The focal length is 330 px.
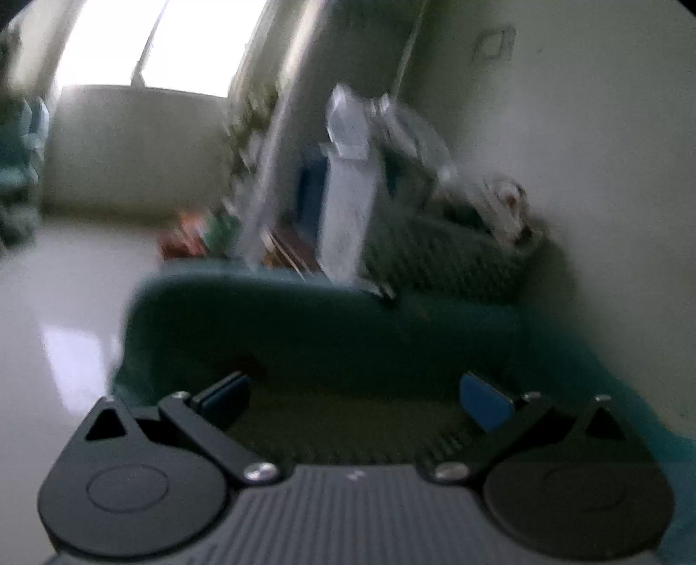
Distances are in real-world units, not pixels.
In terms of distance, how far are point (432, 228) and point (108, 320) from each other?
1075 millimetres

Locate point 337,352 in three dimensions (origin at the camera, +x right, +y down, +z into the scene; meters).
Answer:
(-0.022, 0.073, 0.387)

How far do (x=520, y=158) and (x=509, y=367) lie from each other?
0.503 m

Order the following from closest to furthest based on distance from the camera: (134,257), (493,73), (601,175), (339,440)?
(339,440) → (601,175) → (493,73) → (134,257)

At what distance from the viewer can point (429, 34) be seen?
101.3 centimetres

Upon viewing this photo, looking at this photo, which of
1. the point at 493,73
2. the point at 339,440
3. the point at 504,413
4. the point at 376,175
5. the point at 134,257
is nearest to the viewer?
the point at 504,413

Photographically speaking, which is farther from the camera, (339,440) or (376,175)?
(376,175)

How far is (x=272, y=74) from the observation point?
54.40 inches

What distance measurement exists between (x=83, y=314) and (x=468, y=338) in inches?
47.23

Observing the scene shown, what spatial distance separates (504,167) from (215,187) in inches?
63.61

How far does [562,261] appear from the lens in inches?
21.87

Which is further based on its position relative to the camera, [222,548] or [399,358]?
[399,358]

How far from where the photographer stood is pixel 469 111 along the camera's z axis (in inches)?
32.58

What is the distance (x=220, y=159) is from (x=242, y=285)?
1.700 m

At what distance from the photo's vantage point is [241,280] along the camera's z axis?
31.8 centimetres

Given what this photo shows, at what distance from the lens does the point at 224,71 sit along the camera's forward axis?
4.544 feet

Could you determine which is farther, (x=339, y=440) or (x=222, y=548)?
(x=339, y=440)

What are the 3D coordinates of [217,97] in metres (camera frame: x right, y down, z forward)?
(-0.801, -1.141, 1.474)

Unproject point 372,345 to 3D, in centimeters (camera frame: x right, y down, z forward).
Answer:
(2.2, 6.8, 40.8)

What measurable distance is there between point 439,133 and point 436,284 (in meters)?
0.661

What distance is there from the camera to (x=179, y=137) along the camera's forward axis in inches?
58.85

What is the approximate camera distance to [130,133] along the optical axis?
1.340 m

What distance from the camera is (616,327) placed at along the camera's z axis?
17.12 inches
